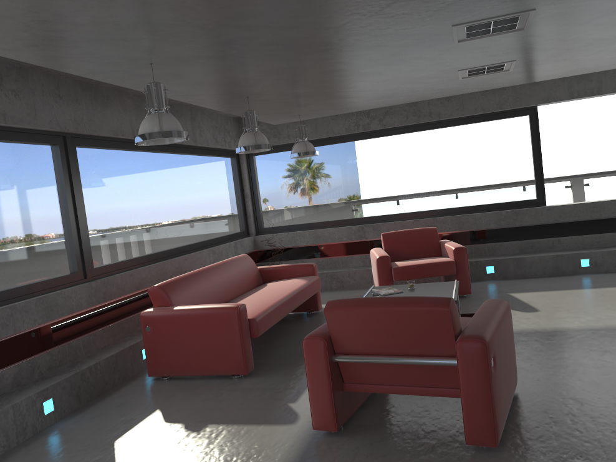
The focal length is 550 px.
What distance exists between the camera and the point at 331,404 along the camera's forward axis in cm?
352

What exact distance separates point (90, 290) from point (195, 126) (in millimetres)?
3249

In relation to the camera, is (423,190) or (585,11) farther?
(423,190)

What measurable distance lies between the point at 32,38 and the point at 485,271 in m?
6.73

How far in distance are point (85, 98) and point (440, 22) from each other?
12.0 ft

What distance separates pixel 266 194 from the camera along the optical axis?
962cm

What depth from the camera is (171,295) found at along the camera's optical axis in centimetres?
534

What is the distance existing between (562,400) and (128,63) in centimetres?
378

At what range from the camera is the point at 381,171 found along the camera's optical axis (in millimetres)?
9010

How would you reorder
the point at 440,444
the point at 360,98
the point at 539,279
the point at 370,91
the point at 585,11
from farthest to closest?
1. the point at 539,279
2. the point at 360,98
3. the point at 370,91
4. the point at 585,11
5. the point at 440,444

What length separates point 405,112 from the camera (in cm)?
863

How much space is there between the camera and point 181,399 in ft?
15.1

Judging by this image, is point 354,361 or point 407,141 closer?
point 354,361

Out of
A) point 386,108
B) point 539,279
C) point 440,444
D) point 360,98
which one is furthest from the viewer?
point 386,108

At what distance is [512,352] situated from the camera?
377cm

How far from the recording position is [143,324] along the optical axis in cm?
516

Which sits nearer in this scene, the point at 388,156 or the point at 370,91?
the point at 370,91

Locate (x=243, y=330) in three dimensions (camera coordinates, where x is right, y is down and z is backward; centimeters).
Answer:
(-57, 89, -491)

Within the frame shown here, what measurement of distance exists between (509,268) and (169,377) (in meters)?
5.17

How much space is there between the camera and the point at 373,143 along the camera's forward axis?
9.00 metres

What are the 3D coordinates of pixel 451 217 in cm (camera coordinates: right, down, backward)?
(223, -20, -859)

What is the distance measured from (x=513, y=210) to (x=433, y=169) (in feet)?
4.48

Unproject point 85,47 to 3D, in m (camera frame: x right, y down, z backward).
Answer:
(-1.38, -1.14, -3.42)
